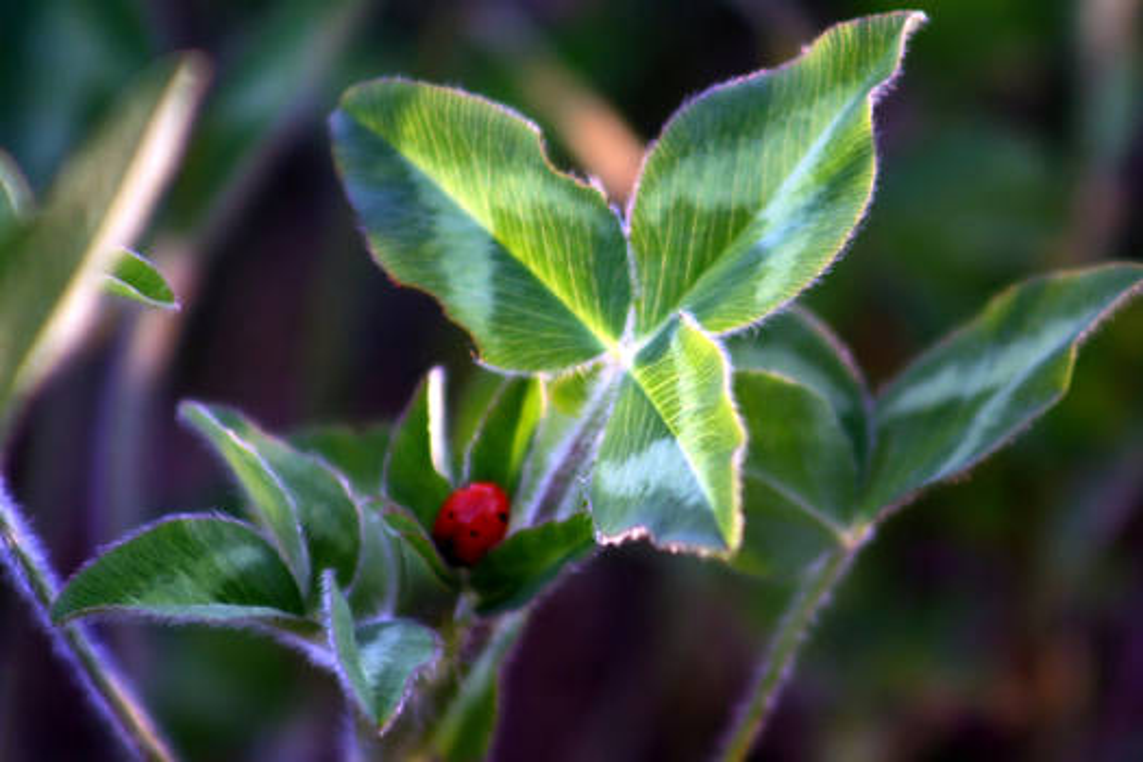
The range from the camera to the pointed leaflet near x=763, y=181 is 5.6 inches.
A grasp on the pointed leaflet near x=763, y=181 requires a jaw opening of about 0.6 inches.
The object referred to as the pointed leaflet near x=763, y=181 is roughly 1.1 inches long.
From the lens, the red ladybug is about 5.4 inches away.
